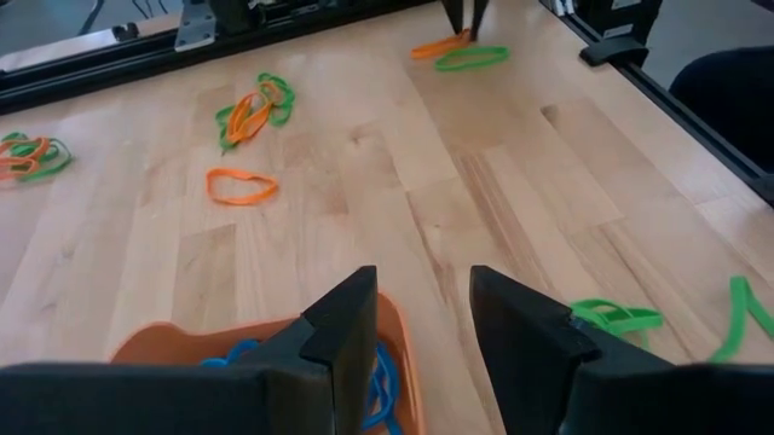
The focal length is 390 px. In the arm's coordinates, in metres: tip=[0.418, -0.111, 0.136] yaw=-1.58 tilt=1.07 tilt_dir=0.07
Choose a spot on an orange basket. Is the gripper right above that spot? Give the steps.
Orange basket: pixel (160, 344)
Going straight down, the gripper lands at: (444, 419)
Gap right in the image ≈ -0.149 m
Gap up in the image ≈ 0.030 m
Image right, in the arm's axes = (cos(yaw), sin(yaw)) = (cos(-1.58), sin(-1.58)) = (-0.009, -1.000)
Image up, in the arm's axes = (-sin(yaw), cos(yaw)) = (1.000, -0.009)
Move = gap right * image right + gap up * image up = -0.149 * (-0.009, -1.000) + 0.030 * (1.000, -0.009) = (0.031, 0.149) m
Goal = tip + move = (0.418, -0.111) + (0.031, 0.149) = (0.449, 0.038) m
Length of the move = sqrt(0.031^2 + 0.149^2) = 0.152 m
Lined up (within 0.02 m)? 0.152 >= 0.02, so no
